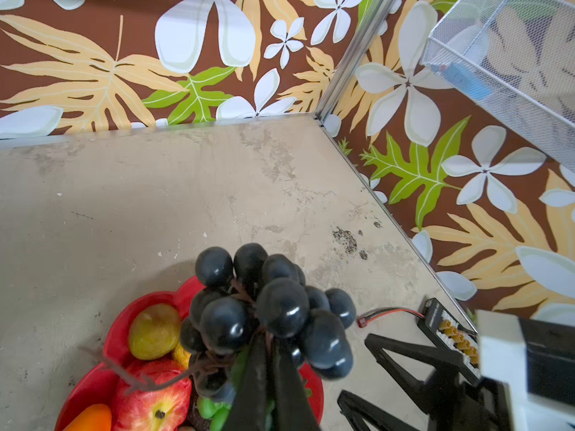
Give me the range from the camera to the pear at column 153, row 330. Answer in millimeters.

231 mm

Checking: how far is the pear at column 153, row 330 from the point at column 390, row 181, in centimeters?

61 cm

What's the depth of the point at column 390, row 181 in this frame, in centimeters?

65 cm

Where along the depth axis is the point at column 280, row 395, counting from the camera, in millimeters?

66 mm

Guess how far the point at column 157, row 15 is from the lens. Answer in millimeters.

343 mm

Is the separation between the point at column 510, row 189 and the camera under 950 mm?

yes

